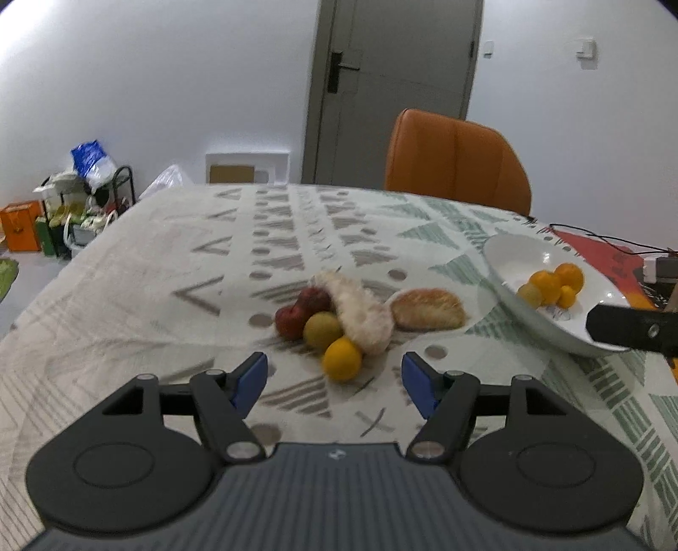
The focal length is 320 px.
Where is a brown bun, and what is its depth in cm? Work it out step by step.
Position in the image: (426, 315)
Edges: (426, 287), (429, 331)
Size in pixels = √((429 − 426)² + (331 − 287)²) = 44 px
Physical size ≈ 3.6 cm
Distance from the camera = focal length × physical size / size in pixels = 320 × 3.6 / 44 = 26.2 cm
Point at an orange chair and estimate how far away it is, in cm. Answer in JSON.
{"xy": [456, 165], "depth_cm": 78.0}
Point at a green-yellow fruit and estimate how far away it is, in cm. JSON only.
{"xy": [322, 331], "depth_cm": 20.2}
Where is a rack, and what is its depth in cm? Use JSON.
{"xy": [81, 199], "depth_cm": 136.9}
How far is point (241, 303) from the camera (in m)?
0.238
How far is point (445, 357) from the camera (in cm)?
22.0
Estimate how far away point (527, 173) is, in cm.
112.4
